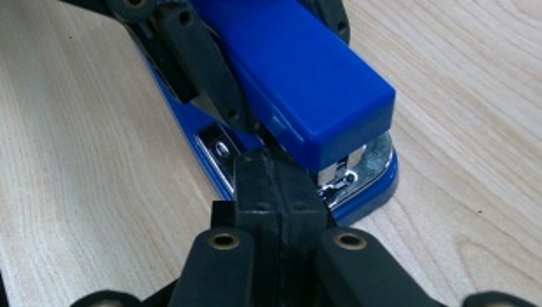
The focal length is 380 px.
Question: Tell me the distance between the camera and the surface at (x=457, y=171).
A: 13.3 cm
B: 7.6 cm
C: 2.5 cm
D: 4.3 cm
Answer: A

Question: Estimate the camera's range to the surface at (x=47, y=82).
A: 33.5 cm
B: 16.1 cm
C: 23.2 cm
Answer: B

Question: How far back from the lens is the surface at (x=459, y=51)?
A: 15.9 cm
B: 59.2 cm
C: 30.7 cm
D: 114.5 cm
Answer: A

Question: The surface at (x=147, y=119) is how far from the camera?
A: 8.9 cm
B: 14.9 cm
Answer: B

